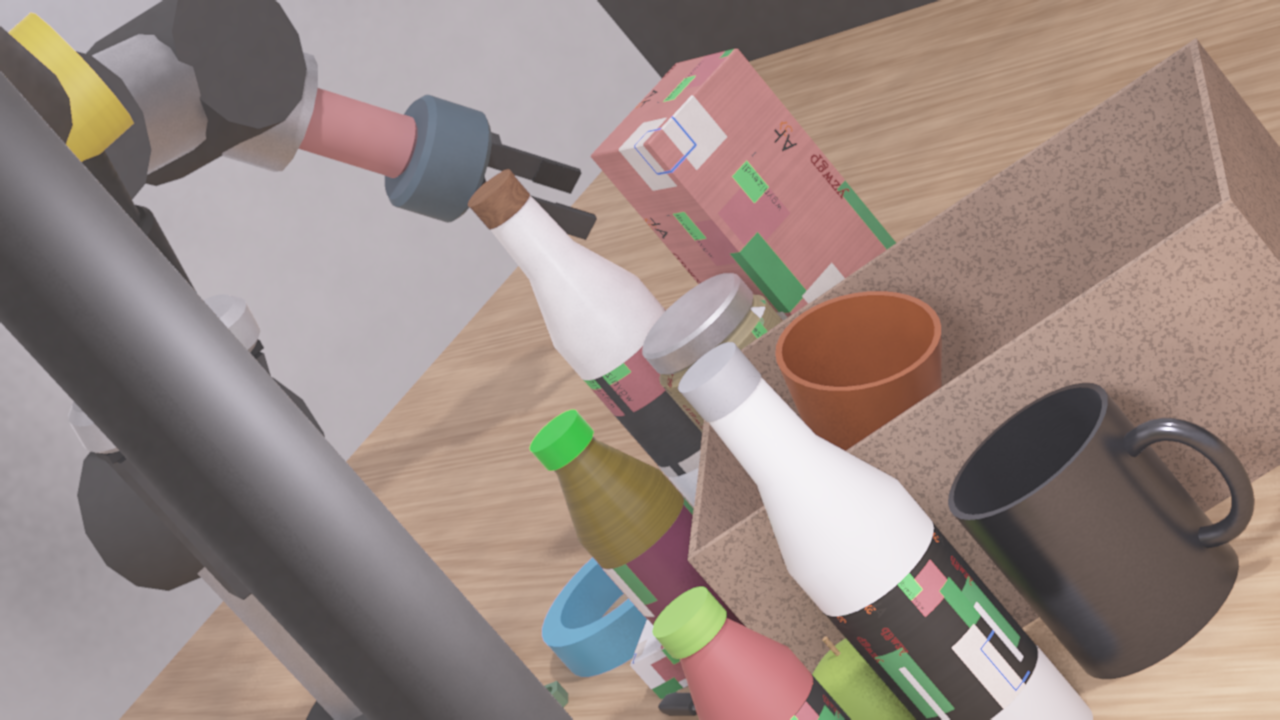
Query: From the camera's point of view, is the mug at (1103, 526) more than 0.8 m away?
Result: yes
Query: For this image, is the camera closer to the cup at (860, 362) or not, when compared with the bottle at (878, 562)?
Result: no
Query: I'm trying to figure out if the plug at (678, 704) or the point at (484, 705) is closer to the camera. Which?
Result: the point at (484, 705)
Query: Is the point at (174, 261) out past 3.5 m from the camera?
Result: no
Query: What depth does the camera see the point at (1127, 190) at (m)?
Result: 1.74 m
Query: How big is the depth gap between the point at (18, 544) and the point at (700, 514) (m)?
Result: 2.37 m
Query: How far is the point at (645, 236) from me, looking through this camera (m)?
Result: 2.50 m
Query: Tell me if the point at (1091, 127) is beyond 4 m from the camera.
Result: no
